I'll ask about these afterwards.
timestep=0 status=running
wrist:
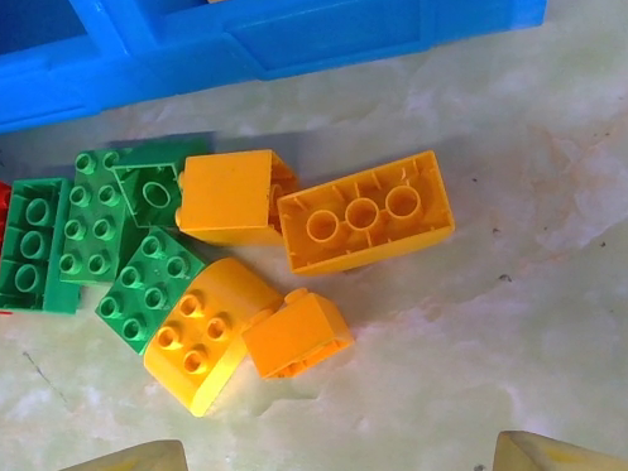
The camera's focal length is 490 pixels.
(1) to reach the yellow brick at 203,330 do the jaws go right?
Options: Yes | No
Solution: No
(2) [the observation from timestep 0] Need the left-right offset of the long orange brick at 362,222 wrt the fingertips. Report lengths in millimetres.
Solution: 11 mm to the right
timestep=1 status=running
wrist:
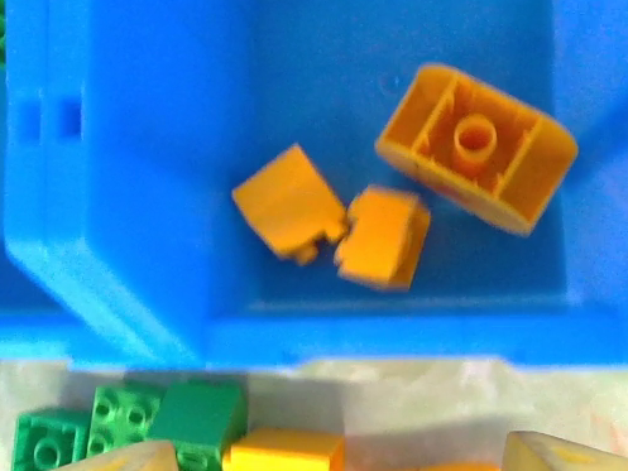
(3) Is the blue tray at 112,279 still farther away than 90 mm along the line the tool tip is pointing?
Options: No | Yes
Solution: No
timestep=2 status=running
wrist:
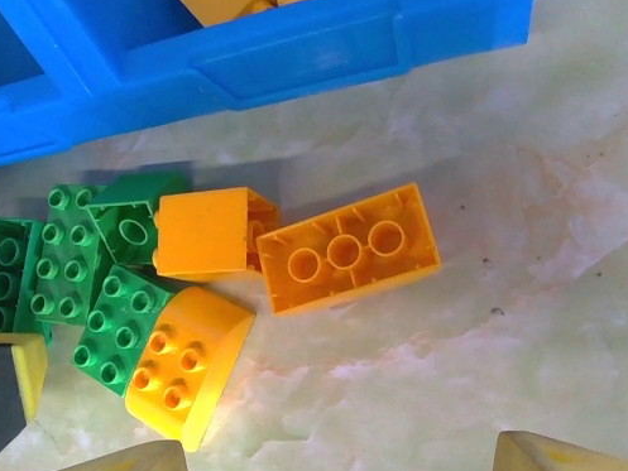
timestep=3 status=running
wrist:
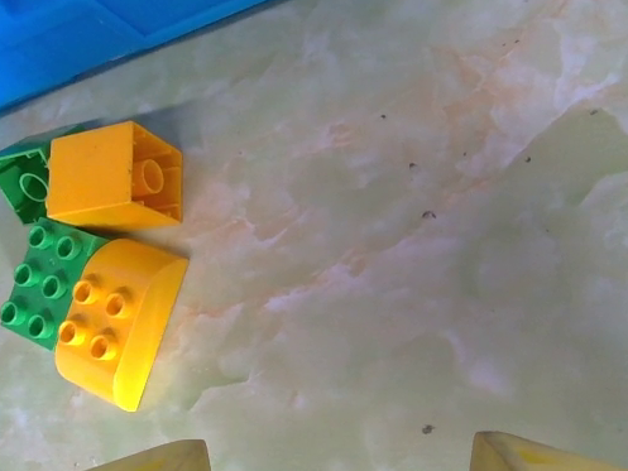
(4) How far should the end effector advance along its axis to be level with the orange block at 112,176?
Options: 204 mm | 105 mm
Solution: 105 mm
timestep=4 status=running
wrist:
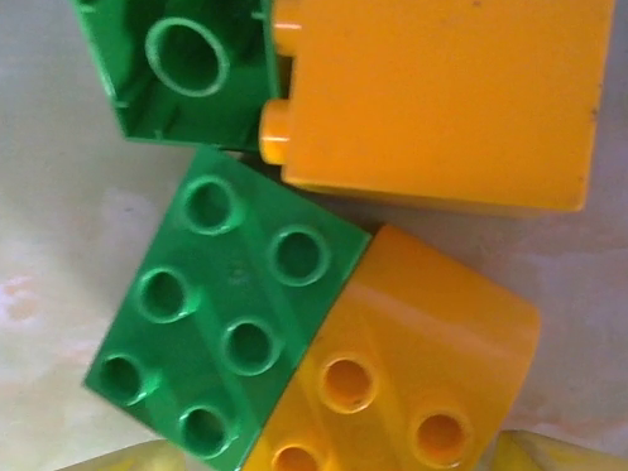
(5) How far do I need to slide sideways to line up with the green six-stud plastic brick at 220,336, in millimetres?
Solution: 19 mm to the left
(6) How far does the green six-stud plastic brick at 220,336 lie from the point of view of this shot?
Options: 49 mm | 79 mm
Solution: 79 mm
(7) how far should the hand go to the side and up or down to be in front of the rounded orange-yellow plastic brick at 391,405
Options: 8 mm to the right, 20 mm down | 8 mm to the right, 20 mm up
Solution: 8 mm to the right, 20 mm up
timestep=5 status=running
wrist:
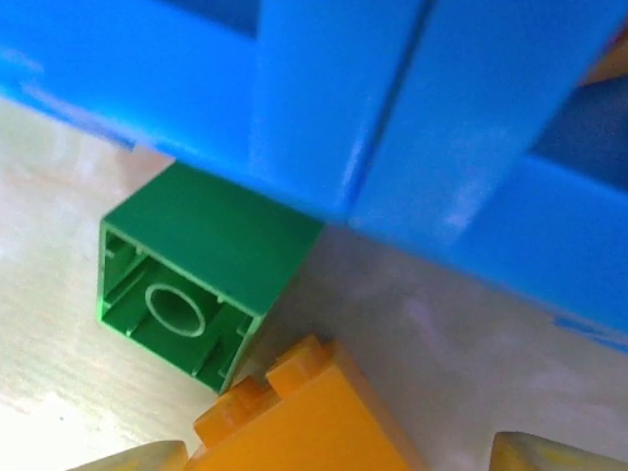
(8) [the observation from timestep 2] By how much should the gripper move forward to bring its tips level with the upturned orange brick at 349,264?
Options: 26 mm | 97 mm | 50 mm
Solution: 97 mm
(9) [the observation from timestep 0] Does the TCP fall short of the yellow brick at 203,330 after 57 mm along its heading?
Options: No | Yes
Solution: Yes
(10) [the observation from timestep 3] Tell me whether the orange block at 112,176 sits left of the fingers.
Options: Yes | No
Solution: Yes
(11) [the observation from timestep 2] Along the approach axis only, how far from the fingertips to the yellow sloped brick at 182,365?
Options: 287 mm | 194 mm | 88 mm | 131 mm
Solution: 88 mm
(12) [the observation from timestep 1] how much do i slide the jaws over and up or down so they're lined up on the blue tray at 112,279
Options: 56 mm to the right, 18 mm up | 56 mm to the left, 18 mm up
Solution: 56 mm to the left, 18 mm up
